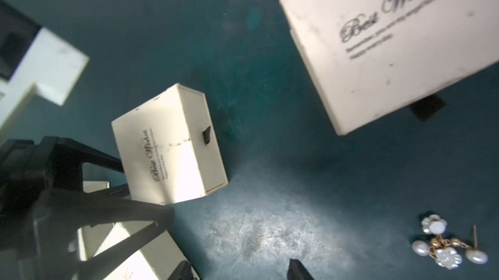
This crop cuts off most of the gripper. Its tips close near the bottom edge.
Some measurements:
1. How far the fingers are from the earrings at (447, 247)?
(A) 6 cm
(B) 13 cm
B
